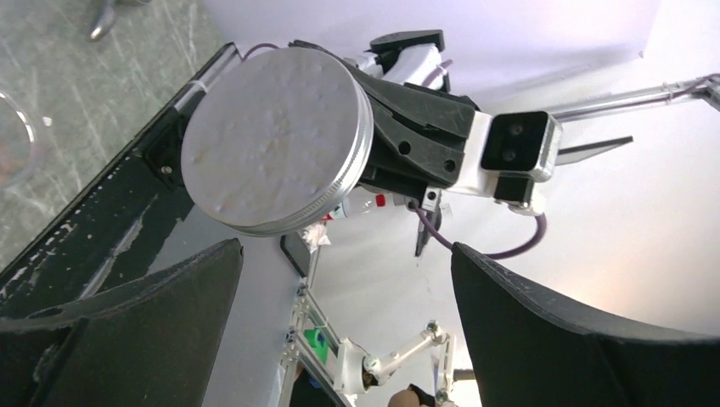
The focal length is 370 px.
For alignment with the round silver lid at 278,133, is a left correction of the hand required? yes
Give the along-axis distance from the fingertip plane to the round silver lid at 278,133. About 3.4 cm along the axis.
